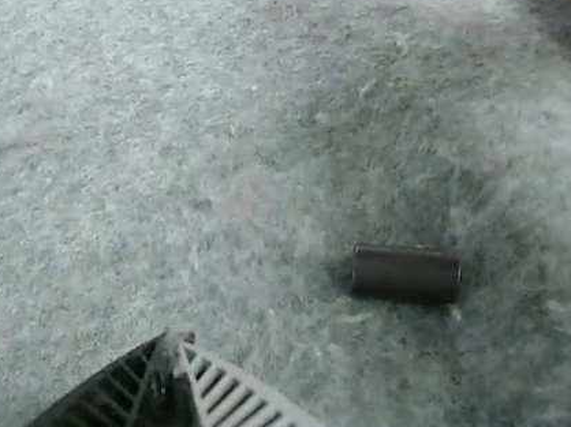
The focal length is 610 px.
Edge to edge, the black sleeve spans 0.019 metres.
The scene depth at the black sleeve is 0.205 metres.
